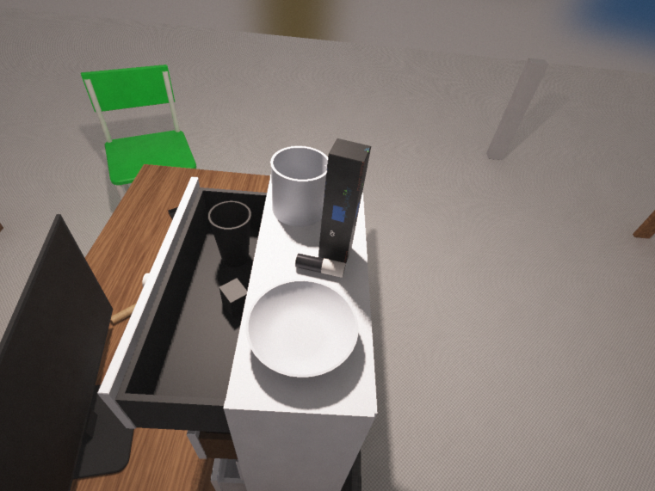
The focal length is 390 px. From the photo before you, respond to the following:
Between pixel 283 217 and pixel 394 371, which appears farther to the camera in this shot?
pixel 394 371

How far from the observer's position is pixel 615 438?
1.77 m

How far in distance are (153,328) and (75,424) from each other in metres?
0.53

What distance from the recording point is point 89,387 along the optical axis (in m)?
0.92

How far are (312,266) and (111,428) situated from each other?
0.78 meters

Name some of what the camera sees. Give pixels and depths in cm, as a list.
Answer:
- box (342, 198): 48.8 cm
- mug (298, 194): 57.3 cm
- battery (319, 265): 54.4 cm
- block (233, 297): 61.1 cm

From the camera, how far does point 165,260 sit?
57.2 centimetres

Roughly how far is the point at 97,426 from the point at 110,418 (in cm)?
3.1

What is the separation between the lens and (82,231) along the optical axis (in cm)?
235.7

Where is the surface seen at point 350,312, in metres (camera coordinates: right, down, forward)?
(0.029, 0.084, 0.485)

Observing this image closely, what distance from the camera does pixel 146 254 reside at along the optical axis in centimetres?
136.1

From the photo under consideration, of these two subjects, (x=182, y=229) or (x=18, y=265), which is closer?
(x=182, y=229)

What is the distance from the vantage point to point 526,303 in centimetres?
226.8

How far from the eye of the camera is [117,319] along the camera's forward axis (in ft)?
3.80

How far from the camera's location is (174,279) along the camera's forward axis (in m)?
0.59

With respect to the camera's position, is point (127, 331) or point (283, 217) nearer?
point (127, 331)

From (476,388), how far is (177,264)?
1726mm

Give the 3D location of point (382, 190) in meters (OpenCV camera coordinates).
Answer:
(0.409, -0.408, 2.882)
